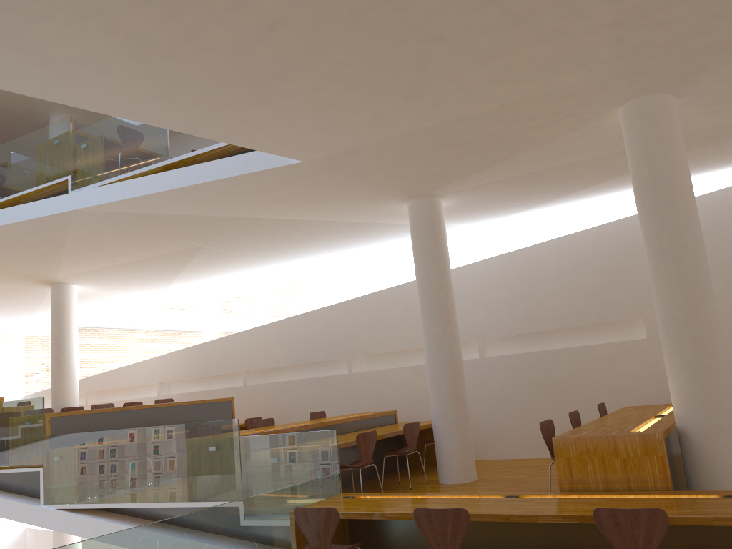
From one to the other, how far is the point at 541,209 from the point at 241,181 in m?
4.08

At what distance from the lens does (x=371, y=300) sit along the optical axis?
9905 mm

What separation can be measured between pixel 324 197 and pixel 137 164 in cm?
215

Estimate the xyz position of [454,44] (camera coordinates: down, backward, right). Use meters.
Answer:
(-1.45, -4.00, 0.56)

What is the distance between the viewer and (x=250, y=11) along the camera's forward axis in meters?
3.38

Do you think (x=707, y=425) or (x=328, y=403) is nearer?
(x=707, y=425)

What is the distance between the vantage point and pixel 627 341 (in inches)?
311

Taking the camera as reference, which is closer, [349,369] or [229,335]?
[349,369]

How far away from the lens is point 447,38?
3910mm

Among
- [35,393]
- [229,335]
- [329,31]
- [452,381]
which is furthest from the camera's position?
[35,393]

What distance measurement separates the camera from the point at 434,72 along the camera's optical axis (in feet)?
14.4

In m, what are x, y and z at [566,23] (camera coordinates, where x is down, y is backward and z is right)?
(-1.52, -3.85, 1.22)

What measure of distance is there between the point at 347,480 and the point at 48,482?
3425 mm

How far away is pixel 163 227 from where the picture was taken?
834cm

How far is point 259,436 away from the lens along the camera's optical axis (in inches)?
238

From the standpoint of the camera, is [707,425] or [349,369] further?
[349,369]

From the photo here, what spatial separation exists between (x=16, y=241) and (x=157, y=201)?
115 inches

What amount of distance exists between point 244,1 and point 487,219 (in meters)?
5.97

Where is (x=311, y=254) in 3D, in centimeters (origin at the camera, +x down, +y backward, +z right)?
(-31, -1000, -86)

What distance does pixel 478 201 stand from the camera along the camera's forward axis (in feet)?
25.8

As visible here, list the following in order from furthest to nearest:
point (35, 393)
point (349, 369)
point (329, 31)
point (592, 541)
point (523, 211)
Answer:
point (35, 393) → point (349, 369) → point (523, 211) → point (592, 541) → point (329, 31)

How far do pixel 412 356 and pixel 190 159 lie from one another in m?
4.56

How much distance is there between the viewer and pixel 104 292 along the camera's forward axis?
11.7 m
